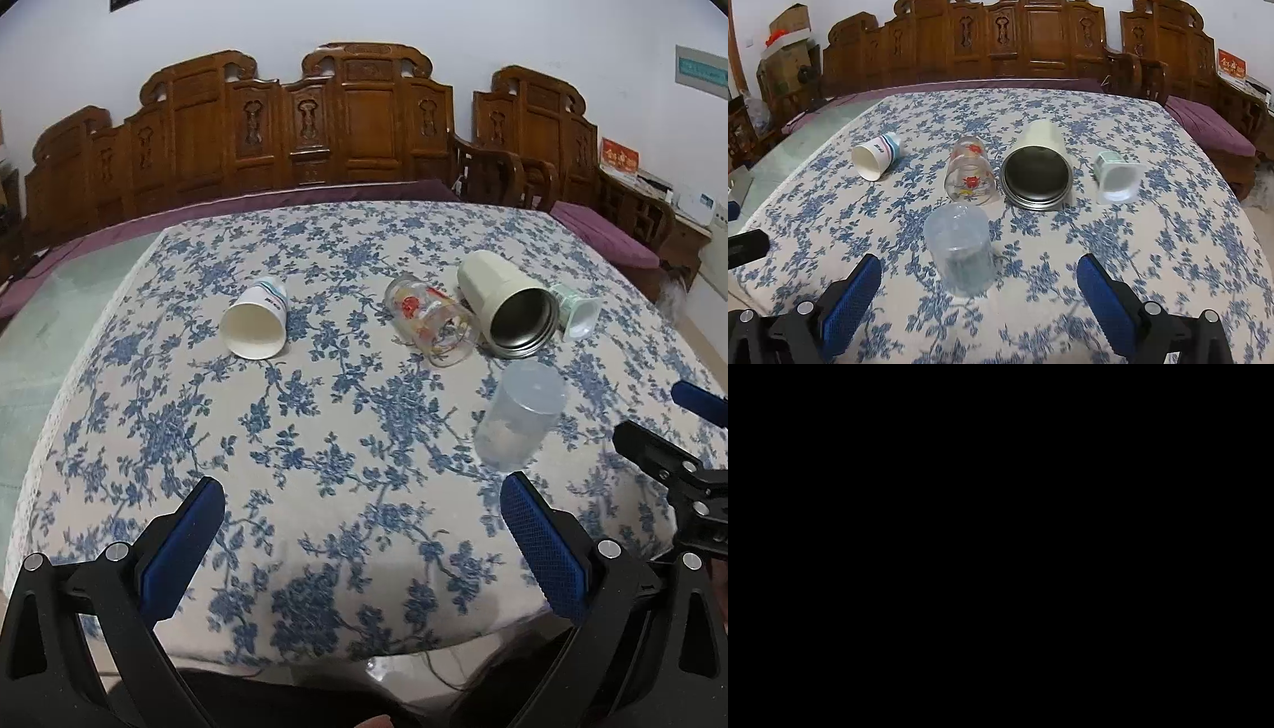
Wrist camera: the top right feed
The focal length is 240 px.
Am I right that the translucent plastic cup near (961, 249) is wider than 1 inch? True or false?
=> True
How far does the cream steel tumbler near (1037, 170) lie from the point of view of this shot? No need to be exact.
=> Around 12 inches
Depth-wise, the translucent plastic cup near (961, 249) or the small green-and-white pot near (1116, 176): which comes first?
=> The translucent plastic cup
